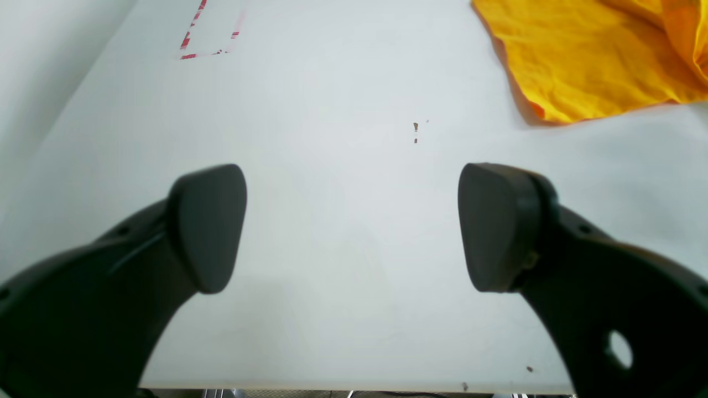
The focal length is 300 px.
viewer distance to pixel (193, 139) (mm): 315
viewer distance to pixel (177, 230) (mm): 72
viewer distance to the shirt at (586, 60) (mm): 261
